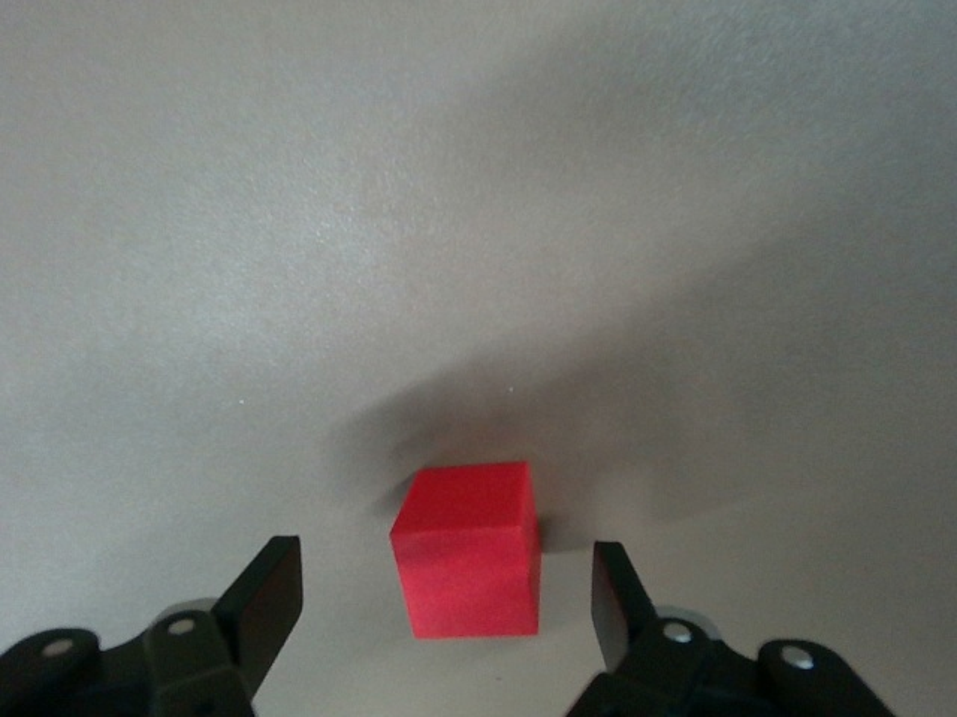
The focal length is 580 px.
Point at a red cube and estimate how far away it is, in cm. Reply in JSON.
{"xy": [464, 537], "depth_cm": 15.6}
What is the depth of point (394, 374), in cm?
17.9
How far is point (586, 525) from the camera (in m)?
0.187
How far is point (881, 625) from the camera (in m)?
0.186
